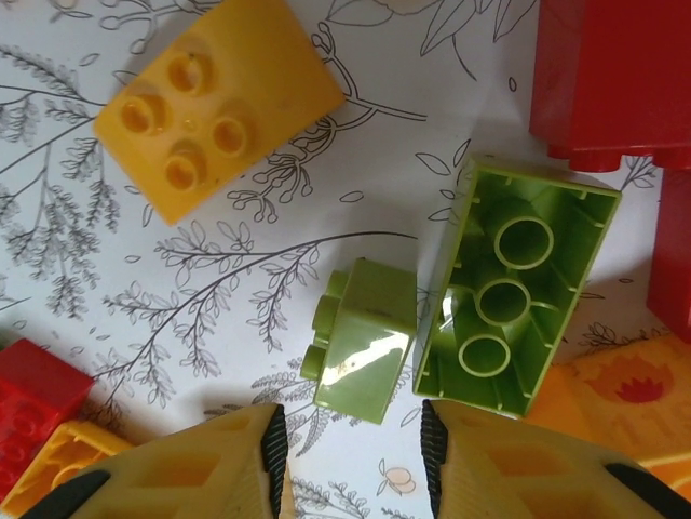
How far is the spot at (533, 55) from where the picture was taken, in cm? 10.1 cm
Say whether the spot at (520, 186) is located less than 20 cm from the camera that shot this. yes
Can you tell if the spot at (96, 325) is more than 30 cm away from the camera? no
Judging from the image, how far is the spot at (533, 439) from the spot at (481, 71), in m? 0.083 m
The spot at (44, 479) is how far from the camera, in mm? 150 mm
